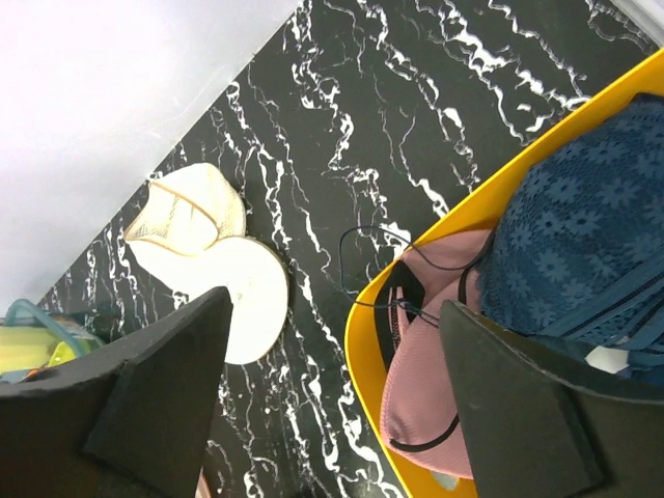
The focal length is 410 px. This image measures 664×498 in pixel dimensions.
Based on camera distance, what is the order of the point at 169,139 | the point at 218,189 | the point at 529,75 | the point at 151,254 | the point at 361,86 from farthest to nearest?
1. the point at 169,139
2. the point at 151,254
3. the point at 218,189
4. the point at 361,86
5. the point at 529,75

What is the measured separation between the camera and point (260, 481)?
1.574 ft

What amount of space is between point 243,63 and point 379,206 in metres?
0.33

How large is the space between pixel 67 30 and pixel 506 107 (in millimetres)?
488

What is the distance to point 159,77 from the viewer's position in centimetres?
55.3

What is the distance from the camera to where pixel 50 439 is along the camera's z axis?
0.06 meters

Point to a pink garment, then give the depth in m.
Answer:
(425, 385), 0.251 m

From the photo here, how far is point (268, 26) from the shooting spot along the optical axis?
1.807ft

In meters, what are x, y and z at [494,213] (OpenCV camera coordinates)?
(0.107, -0.027, 0.273)

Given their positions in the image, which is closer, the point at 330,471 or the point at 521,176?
the point at 521,176

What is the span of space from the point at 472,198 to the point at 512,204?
0.084ft

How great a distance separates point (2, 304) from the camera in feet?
2.81

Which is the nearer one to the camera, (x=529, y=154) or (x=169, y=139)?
(x=529, y=154)

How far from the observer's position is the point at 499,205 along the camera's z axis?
268 millimetres

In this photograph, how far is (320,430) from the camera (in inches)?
17.37

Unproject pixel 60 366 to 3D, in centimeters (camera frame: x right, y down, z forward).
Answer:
(-5.3, 2.2, 7.8)

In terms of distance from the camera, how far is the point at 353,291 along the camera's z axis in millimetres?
438

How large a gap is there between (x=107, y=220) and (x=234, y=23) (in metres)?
0.45

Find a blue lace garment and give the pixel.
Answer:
(581,229)
